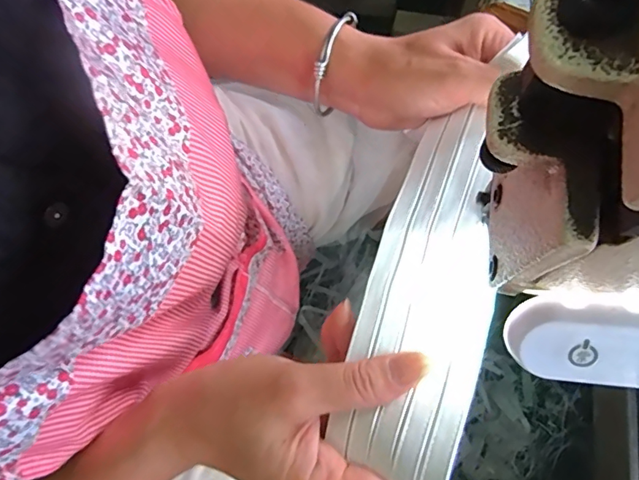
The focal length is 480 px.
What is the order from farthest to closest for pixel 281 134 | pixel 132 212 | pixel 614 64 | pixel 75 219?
pixel 281 134
pixel 75 219
pixel 132 212
pixel 614 64

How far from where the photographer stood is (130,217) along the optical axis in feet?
0.601

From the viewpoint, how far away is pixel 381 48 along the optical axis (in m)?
0.294

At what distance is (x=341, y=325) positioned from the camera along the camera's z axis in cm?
25.8

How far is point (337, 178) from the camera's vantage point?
1.854 ft

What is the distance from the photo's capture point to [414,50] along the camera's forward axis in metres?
0.282

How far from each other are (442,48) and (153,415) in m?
0.252

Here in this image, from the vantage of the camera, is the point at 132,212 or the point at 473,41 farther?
the point at 473,41

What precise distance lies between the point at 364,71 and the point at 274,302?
0.917ft

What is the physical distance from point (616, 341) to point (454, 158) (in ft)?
0.442

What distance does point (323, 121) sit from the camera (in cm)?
56.7

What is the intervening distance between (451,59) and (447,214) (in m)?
0.091

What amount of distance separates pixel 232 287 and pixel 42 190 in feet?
0.738

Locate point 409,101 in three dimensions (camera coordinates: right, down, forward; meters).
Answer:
(0.054, -0.082, 0.283)

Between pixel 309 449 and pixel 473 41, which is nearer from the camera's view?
pixel 309 449

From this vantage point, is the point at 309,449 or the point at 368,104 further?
the point at 368,104

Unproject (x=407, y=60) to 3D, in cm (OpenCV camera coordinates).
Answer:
(5.2, -10.5, 28.2)

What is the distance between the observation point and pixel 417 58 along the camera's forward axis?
0.278m

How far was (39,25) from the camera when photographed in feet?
0.618

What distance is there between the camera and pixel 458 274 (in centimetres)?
23.6

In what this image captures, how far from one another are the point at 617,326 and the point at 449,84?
0.534 feet

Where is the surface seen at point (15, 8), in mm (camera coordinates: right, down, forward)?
(-110, -84, 183)

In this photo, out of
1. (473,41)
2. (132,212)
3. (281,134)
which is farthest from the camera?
(281,134)
